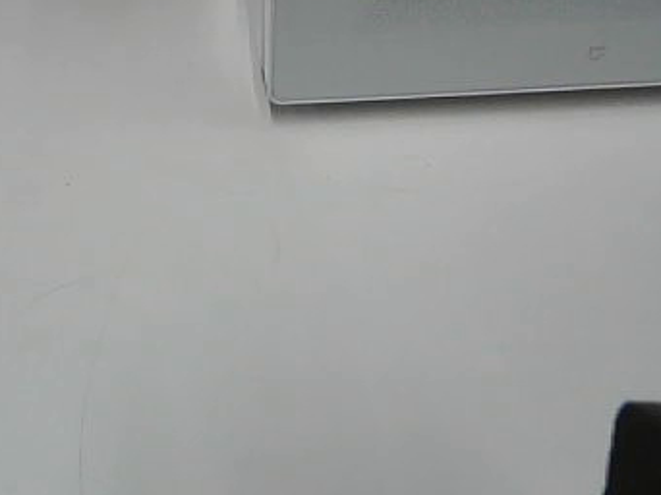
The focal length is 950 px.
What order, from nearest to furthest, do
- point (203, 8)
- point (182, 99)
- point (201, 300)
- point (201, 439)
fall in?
point (201, 439)
point (201, 300)
point (182, 99)
point (203, 8)

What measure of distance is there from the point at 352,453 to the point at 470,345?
0.079m

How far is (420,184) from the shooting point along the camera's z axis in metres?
0.507

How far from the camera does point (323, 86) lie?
0.516 metres

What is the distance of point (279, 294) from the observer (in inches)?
17.88

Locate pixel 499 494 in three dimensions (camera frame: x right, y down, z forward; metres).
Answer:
(0.067, 0.099, 0.393)

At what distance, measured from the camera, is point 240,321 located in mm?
442

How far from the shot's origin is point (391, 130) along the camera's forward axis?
53.4cm

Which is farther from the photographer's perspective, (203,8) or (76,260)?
(203,8)

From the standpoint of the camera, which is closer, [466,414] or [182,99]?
[466,414]

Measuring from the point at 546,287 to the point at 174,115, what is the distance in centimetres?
22.3

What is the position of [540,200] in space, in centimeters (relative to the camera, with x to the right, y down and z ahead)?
(10.6, -2.4, 50.3)

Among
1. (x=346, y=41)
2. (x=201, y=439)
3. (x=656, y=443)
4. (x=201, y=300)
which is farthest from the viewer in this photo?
(x=346, y=41)

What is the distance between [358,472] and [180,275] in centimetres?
13.2

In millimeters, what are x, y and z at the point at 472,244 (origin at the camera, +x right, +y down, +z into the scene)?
(69, -1, 481)

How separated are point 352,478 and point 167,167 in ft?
0.671

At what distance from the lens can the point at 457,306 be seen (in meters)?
0.455

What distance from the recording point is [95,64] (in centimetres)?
56.4

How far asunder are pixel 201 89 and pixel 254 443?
0.235m

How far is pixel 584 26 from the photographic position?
51.1 centimetres

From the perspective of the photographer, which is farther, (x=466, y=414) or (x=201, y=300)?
(x=201, y=300)

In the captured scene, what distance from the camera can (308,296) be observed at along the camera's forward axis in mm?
454

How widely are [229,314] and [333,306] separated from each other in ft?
0.162
